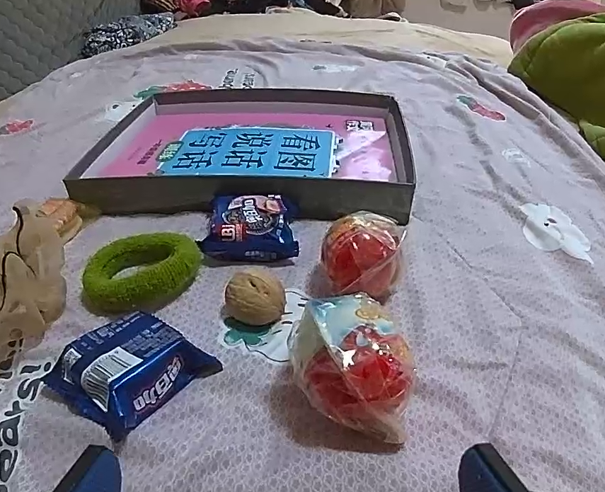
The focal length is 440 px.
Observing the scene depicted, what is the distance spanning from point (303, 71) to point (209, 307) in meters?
0.54

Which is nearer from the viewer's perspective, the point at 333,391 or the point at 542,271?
the point at 333,391

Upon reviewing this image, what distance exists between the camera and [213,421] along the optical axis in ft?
0.60

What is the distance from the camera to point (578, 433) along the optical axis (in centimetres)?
17.3

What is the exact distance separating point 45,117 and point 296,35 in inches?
28.98

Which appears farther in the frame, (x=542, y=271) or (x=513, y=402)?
(x=542, y=271)

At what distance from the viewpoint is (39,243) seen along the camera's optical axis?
23.4 centimetres

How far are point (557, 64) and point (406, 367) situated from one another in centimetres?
72.7

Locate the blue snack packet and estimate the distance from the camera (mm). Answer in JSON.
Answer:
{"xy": [129, 372], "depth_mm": 174}

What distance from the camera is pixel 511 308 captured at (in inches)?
10.11

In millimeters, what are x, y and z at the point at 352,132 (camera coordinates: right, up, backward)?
(54, 126, -467)

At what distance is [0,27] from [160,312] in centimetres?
106.1

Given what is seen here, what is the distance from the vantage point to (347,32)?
1154 millimetres

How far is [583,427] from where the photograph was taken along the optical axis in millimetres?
176

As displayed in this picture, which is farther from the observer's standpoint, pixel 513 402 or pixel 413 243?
pixel 413 243

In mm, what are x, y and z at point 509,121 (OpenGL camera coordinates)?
(289, 188, -553)

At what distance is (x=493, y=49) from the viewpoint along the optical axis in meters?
1.16

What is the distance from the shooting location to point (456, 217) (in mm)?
345
